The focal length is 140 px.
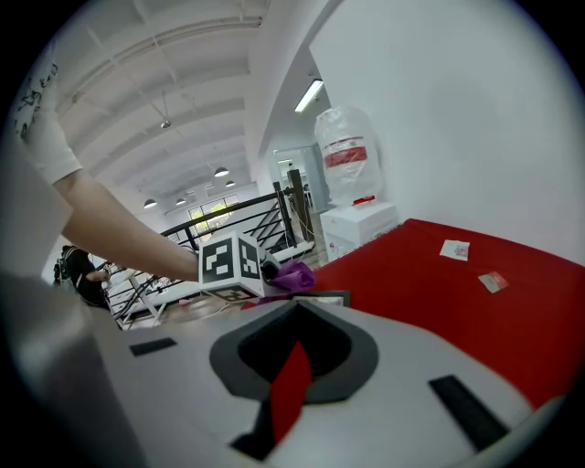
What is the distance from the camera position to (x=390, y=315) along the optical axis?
0.213 metres

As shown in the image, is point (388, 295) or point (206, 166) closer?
point (388, 295)

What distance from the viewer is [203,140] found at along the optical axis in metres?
3.510

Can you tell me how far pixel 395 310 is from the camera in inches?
8.64

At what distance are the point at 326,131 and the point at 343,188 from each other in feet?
0.872

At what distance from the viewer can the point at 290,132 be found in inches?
145.46

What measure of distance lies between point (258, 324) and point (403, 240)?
1.814ft

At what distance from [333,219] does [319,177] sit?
4.493 metres

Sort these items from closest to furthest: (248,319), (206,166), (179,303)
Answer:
1. (248,319)
2. (179,303)
3. (206,166)

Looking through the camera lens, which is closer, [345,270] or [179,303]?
[345,270]

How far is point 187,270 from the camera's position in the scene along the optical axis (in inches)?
7.13

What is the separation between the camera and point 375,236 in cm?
56.6

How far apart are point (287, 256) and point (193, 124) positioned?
4.360 m

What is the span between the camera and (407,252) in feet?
1.198

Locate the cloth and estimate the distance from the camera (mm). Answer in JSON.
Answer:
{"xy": [293, 275], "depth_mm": 271}

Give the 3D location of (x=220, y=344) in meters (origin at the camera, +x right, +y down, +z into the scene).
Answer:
(-0.033, 0.050, 0.047)

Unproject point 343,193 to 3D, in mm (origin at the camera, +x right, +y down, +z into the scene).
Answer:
(216, -175, 594)

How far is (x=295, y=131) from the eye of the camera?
3.758 m
